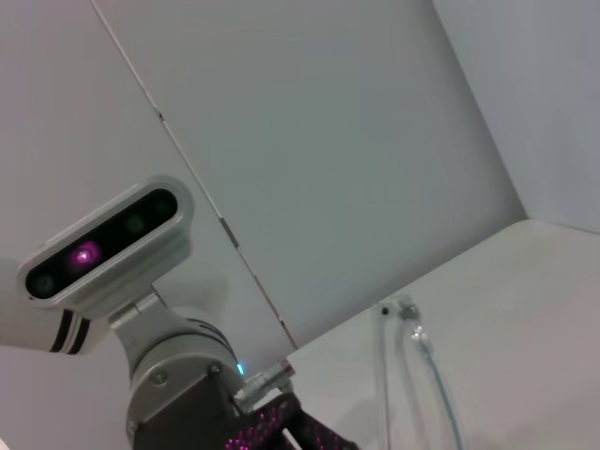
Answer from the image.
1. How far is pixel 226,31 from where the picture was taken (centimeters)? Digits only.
64.8
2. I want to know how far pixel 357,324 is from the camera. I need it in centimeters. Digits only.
72.6
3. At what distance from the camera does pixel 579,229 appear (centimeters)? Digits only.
69.7
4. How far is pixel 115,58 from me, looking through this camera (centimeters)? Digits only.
62.5
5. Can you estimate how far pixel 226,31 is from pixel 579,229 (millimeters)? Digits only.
482
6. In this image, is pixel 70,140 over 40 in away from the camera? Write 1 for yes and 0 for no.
0
